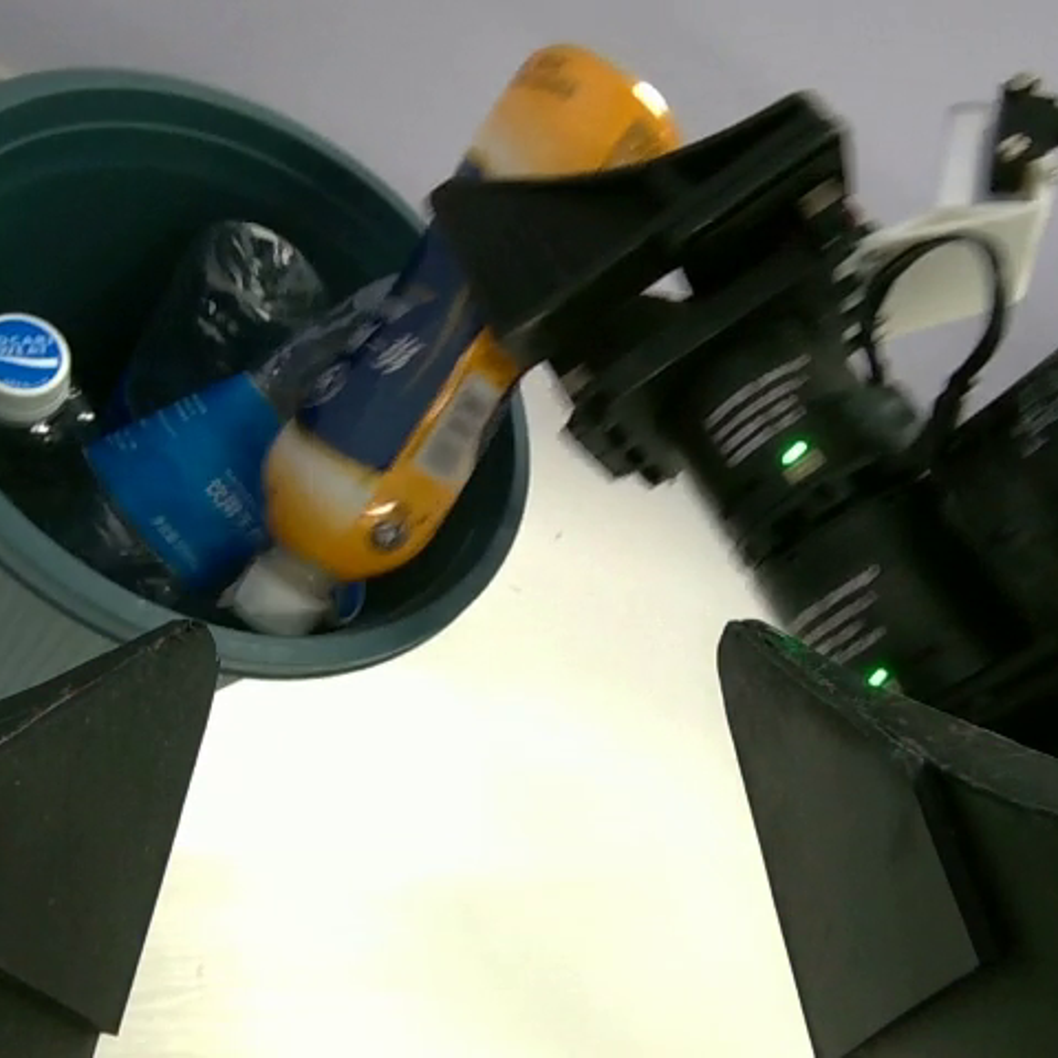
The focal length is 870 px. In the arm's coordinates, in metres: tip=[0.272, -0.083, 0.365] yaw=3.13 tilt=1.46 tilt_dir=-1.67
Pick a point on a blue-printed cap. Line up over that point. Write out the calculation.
Blue-printed cap: at (23, 364)
Spot straight below the gripper: (29, 899)
Offset right in the image ≈ -0.076 m
Offset up in the image ≈ 0.116 m
Image right, in the arm's axes = (cos(yaw), sin(yaw)) = (cos(3.13), sin(3.13)) = (-1.000, 0.012)
Image up, in the arm's axes = (-sin(yaw), cos(yaw)) = (-0.012, -1.000)
Move = offset right × image right + offset up × image up = -0.076 × (-1.000, 0.012) + 0.116 × (-0.012, -1.000) = (0.075, -0.117) m
Target = tip + move = (0.272, -0.083) + (0.075, -0.117) = (0.347, -0.200) m
Distance to move = √(0.075² + (-0.117)²) = 0.139 m
Lined up before moving (within 0.02 m)? 0.139 ≥ 0.02, so no
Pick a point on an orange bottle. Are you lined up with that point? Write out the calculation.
Orange bottle: at (404, 452)
Spot straight below the gripper: (29, 899)
Offset right in the image ≈ 0.037 m
Offset up in the image ≈ 0.110 m
Image right, in the arm's axes = (cos(yaw), sin(yaw)) = (cos(3.13), sin(3.13)) = (-1.000, 0.012)
Image up, in the arm's axes = (-sin(yaw), cos(yaw)) = (-0.012, -1.000)
Move = offset right × image right + offset up × image up = 0.037 × (-1.000, 0.012) + 0.110 × (-0.012, -1.000) = (-0.038, -0.110) m
Target = tip + move = (0.272, -0.083) + (-0.038, -0.110) = (0.234, -0.193) m
Distance to move = √((-0.038)² + (-0.110)²) = 0.116 m
Lined up (within 0.02 m)? 0.116 ≥ 0.02, so no
